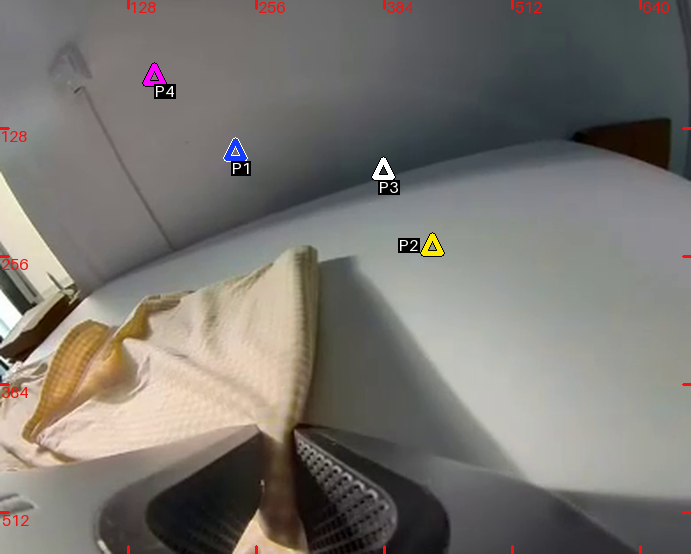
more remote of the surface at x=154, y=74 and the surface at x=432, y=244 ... The surface at x=154, y=74.
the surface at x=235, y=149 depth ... 48.9 cm.
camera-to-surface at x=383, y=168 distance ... 55.5 cm.
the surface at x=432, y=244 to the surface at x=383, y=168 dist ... 35.8 cm.
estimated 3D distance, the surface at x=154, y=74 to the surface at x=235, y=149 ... 24.1 cm.
